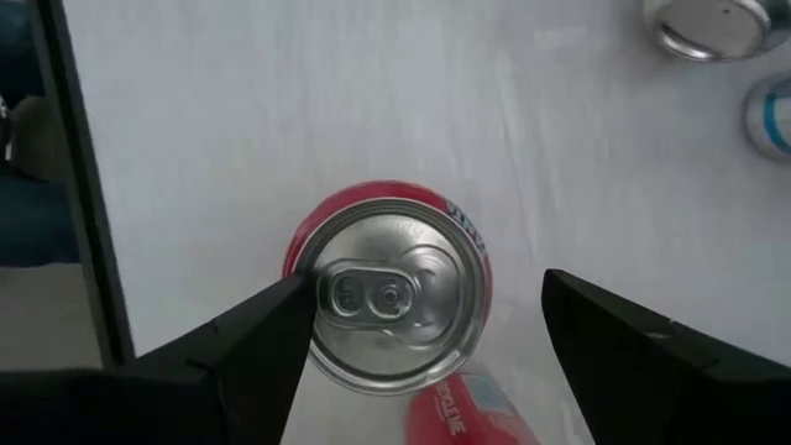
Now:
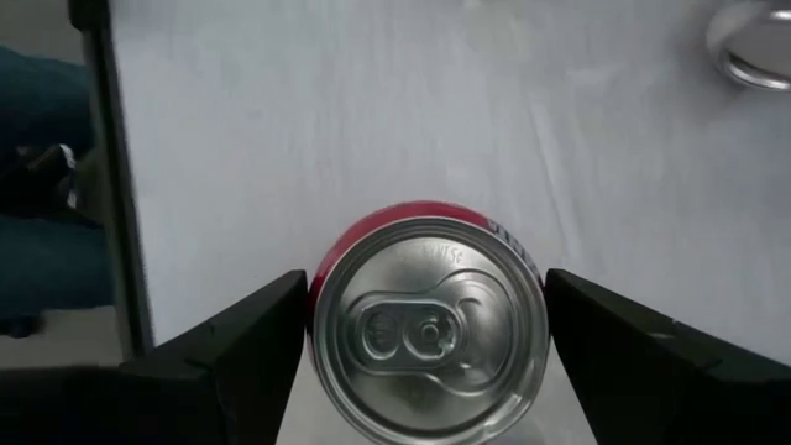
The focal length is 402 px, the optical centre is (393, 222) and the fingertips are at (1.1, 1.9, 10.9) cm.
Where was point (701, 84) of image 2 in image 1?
[638, 52]
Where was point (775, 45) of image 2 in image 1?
[701, 15]
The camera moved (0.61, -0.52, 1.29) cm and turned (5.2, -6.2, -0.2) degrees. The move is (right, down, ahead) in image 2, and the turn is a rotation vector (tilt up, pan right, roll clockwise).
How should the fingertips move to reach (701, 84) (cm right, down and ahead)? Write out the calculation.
Same point in image 1: (638, 52)
Lens distortion: small
Corrected for the turn = (638, 52) rotated by (-5.2, 6.2, 0.2) degrees = (693, 84)
Parallax in x = 693 − 701 = -8 px, too small to triangulate
Estimated depth ≈ 21.2 cm
Right of the camera ≈ 16.5 cm
Down from the camera ≈ -7.4 cm
From the fingertips = (right, down, depth) − fingertips = (16.5, -7.4, 21.2) − (1.1, 1.9, 10.9) = (15.4, -9.3, 10.3) cm
Between the fingers? no
